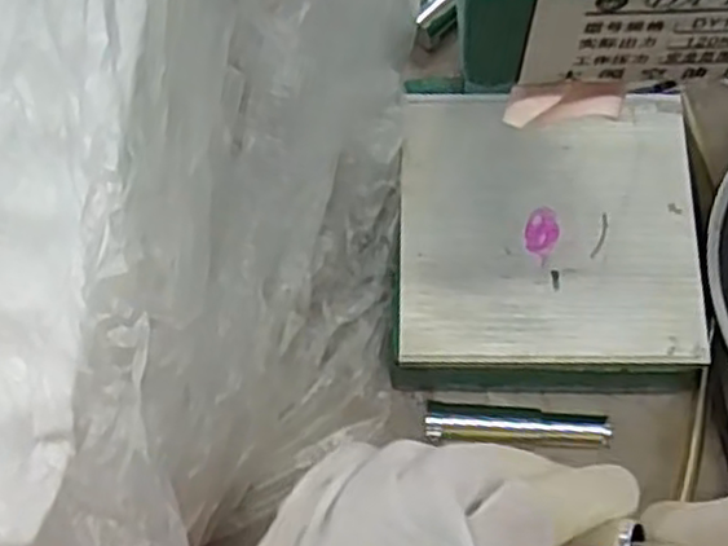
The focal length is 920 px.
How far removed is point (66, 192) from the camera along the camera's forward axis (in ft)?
0.793

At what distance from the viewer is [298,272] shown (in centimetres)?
37.5

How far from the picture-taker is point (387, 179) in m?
0.384

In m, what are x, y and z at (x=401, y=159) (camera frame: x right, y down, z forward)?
(0.016, -0.047, 0.384)

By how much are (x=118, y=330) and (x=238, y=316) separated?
0.084 meters

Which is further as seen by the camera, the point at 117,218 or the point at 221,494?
the point at 221,494

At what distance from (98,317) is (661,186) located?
0.809 ft

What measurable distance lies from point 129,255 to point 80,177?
0.024 metres

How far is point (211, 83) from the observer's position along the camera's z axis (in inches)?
11.82

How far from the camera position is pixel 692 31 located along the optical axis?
173 mm

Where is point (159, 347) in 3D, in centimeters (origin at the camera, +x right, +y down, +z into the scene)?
(-6.1, 2.2, 27.9)

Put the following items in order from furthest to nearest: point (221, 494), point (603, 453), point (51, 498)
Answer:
point (603, 453) > point (221, 494) > point (51, 498)

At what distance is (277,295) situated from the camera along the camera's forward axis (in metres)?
0.367

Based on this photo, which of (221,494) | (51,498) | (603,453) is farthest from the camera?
(603,453)

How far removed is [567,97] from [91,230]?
122 mm

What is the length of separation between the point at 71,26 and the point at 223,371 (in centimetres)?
12.5

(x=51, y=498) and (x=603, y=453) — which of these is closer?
(x=51, y=498)

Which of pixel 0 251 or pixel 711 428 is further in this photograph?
pixel 711 428

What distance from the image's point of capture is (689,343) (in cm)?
35.5

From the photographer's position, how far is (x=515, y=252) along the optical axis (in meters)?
0.373

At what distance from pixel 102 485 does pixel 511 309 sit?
18.8cm

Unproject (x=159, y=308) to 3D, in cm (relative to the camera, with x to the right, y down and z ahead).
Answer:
(-6.1, 1.1, 27.7)

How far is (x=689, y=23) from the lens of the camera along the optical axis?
0.171 meters
